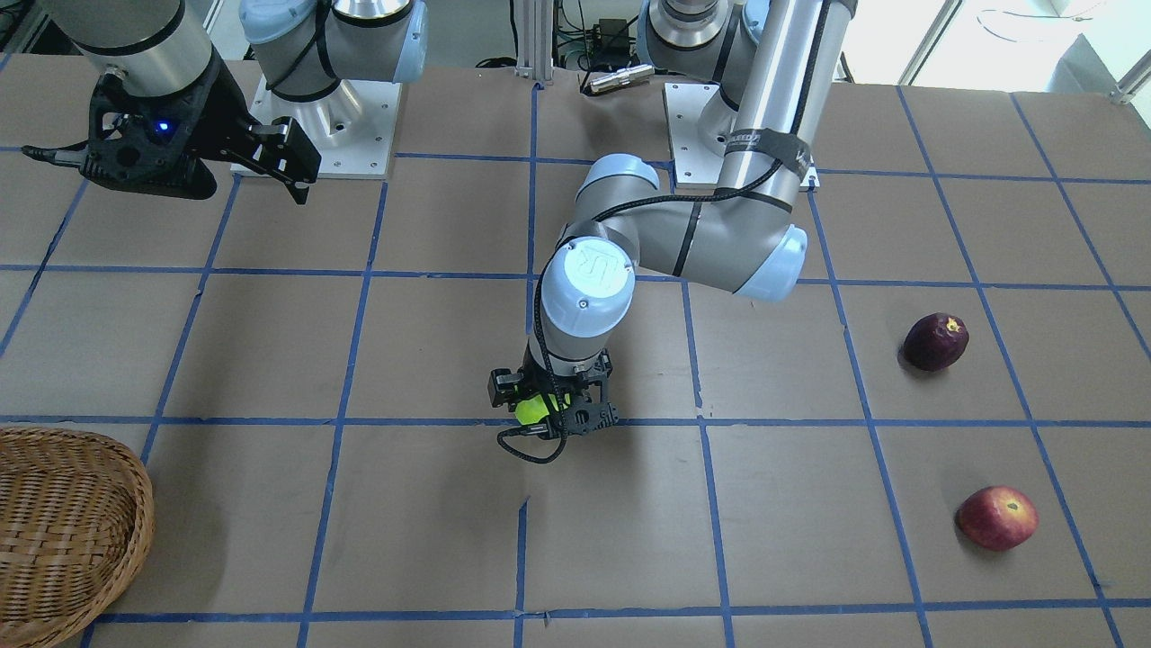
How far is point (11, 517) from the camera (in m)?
0.743
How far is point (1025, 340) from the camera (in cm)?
95.3
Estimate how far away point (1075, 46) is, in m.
2.472
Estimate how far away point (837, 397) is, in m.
0.897
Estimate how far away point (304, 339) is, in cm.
90.2
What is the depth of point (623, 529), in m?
0.790
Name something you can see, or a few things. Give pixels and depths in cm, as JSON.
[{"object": "aluminium frame post", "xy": [534, 17], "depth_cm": 108.2}]
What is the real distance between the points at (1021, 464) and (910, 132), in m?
0.633
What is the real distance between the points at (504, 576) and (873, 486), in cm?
49.3
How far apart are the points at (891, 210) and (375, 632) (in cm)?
101.6
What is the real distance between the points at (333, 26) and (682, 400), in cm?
73.2
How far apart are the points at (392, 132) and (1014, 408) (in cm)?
107.7
